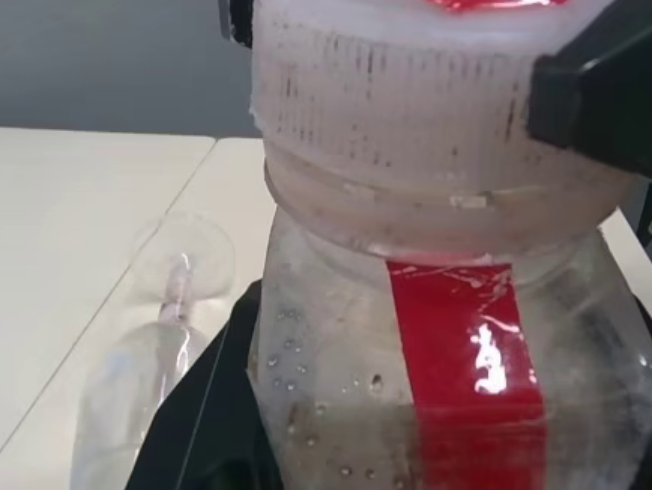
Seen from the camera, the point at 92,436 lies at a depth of 27.7 centimetres.
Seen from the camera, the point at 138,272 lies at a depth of 41.4 centimetres.
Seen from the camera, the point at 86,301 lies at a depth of 39.3 centimetres.
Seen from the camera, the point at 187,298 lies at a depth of 38.5 centimetres.
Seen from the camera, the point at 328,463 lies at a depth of 5.9 centimetres.
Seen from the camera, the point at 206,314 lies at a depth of 37.3 centimetres.
